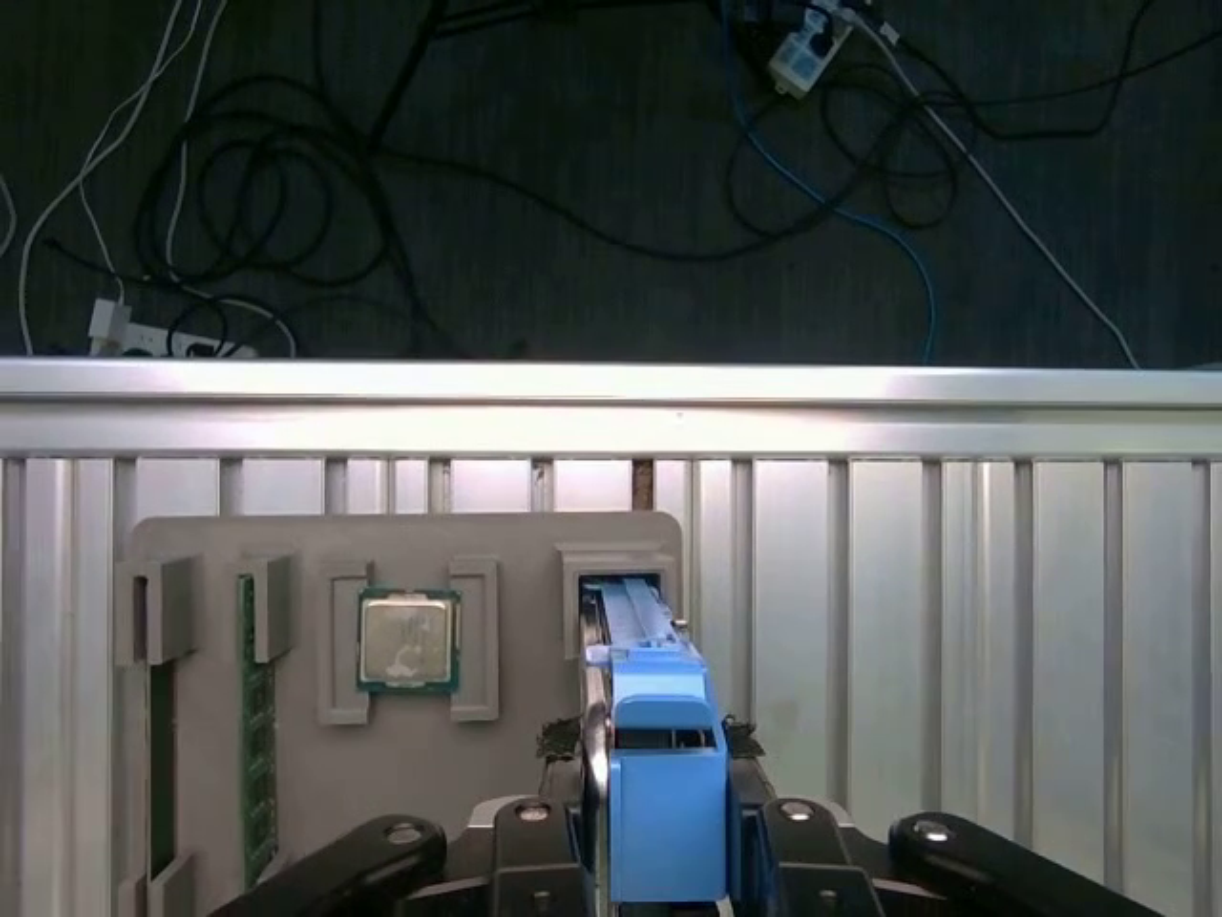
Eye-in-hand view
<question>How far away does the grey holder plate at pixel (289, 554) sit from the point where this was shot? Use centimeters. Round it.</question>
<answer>28 cm.</answer>
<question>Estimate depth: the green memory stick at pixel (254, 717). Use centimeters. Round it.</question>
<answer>26 cm.</answer>
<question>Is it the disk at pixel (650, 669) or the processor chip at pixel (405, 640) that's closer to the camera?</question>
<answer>The disk.</answer>
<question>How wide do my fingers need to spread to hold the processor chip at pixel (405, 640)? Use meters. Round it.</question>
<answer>0.04 m.</answer>
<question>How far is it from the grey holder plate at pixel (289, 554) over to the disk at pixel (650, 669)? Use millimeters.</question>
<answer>179 mm.</answer>
